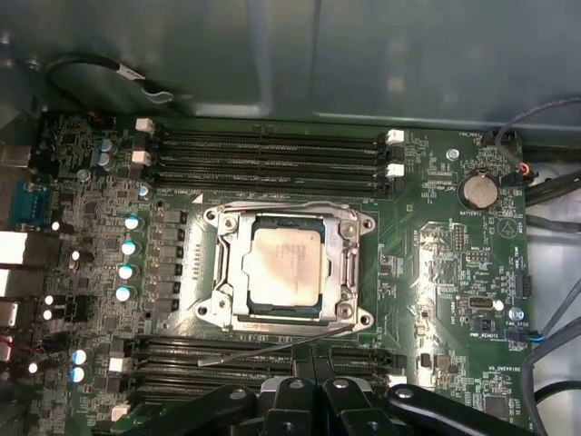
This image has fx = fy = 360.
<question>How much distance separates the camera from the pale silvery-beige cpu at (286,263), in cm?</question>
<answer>Somewhere near 20.4 centimetres.</answer>
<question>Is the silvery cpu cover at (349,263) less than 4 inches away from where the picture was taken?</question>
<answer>no</answer>
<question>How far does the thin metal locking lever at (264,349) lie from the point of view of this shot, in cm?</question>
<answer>The camera is 20.3 centimetres from the thin metal locking lever at (264,349).</answer>
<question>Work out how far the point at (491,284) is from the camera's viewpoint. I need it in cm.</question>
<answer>Somewhere near 21.0 centimetres.</answer>
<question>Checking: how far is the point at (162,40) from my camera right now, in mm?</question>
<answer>161 millimetres, roughly.</answer>
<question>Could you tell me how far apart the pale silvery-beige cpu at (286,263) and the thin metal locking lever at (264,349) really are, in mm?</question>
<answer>roughly 50 millimetres</answer>
